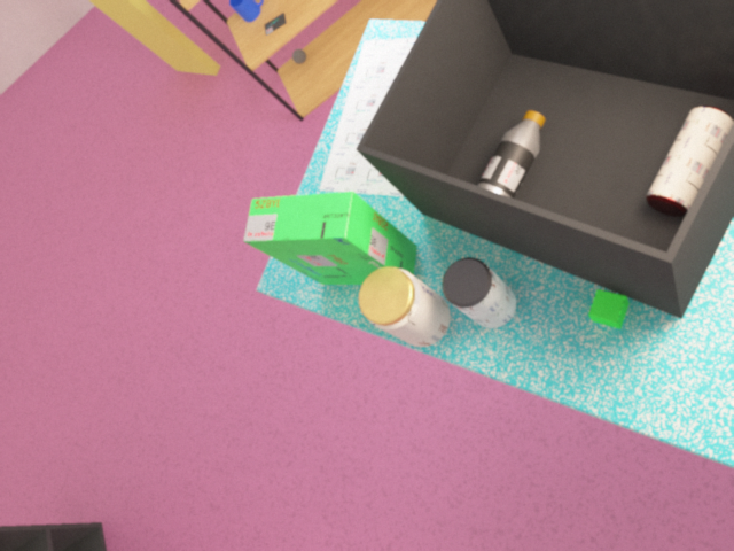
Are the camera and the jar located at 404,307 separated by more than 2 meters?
No
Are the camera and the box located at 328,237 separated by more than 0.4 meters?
Yes
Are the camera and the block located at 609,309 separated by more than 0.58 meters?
Yes
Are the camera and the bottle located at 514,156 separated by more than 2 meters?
No
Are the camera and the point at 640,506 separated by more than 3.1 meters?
No
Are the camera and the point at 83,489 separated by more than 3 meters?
No
